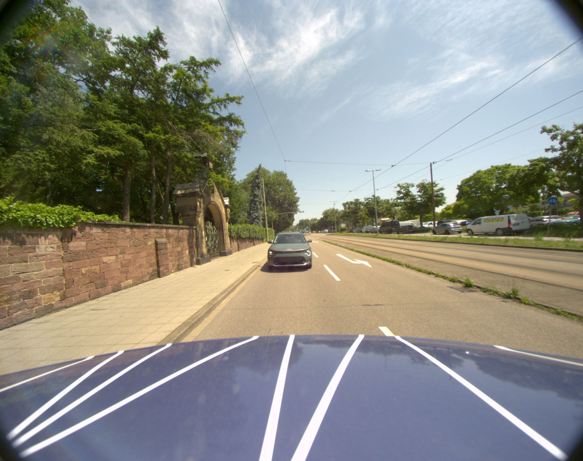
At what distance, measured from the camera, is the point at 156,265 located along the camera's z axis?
7202mm

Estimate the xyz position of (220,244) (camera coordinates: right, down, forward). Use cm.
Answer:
(-501, 83, 1420)

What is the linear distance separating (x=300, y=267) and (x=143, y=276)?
523 centimetres

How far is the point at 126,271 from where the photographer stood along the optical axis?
6032 mm

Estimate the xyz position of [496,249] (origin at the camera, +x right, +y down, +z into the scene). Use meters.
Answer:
(11.18, 0.92, 11.20)

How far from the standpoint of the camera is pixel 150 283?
6.93 meters

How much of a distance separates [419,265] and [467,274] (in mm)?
1983

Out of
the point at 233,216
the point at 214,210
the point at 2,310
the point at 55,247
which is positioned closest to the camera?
the point at 2,310

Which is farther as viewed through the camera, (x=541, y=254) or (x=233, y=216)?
(x=233, y=216)

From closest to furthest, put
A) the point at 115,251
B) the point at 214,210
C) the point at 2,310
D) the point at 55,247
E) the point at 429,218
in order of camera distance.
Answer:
the point at 2,310
the point at 55,247
the point at 115,251
the point at 214,210
the point at 429,218

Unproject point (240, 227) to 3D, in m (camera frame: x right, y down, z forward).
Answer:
(-4.51, -0.47, 17.66)

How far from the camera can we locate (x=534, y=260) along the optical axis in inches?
315

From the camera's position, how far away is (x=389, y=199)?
4586cm

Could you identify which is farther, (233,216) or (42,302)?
(233,216)

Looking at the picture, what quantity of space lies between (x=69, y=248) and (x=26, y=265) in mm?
769

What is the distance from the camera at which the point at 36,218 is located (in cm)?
401

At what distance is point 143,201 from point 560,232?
125 ft

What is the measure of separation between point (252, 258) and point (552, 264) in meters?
13.1

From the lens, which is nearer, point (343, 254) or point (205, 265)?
point (205, 265)

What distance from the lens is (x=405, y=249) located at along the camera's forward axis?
47.7ft

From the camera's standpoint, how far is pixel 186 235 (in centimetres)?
943

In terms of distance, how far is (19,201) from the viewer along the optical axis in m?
15.5

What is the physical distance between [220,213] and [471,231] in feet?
84.5
